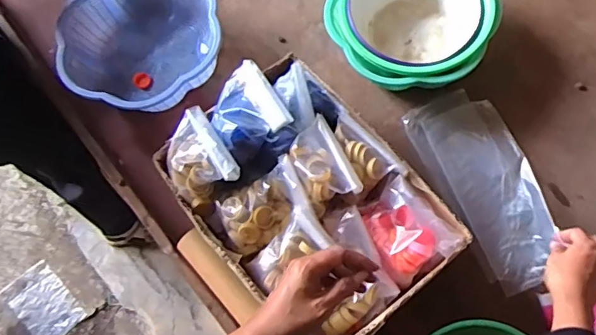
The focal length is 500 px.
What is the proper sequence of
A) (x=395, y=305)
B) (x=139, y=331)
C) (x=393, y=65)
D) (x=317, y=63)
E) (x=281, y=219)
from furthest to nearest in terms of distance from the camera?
1. (x=139, y=331)
2. (x=317, y=63)
3. (x=393, y=65)
4. (x=281, y=219)
5. (x=395, y=305)

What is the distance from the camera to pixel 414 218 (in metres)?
0.62

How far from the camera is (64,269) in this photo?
1.55m

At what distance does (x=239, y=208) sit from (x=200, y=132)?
11.1cm

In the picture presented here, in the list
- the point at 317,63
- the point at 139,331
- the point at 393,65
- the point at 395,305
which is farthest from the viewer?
the point at 139,331

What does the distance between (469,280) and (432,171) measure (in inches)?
7.05

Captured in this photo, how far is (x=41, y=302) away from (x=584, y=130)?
1.47 meters

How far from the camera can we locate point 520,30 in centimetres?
85.3

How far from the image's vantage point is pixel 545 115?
0.77 metres

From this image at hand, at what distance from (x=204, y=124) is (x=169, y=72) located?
0.25 metres

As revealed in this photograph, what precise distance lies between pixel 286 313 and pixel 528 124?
1.724ft

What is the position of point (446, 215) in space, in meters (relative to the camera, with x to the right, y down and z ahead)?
(0.190, 0.061, 0.622)

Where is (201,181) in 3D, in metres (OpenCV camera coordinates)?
(-0.121, 0.019, 0.657)

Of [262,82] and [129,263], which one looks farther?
[129,263]

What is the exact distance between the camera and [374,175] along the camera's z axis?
0.65 meters

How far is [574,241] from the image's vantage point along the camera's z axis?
1.988 feet

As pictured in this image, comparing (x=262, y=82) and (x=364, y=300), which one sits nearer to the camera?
(x=364, y=300)

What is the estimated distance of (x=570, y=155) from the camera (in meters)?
0.73

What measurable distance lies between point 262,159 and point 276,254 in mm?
139

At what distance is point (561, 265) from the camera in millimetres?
588

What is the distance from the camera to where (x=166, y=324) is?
145.6 cm

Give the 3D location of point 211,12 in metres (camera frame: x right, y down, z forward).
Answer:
(-0.134, -0.245, 0.833)

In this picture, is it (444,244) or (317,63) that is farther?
(317,63)
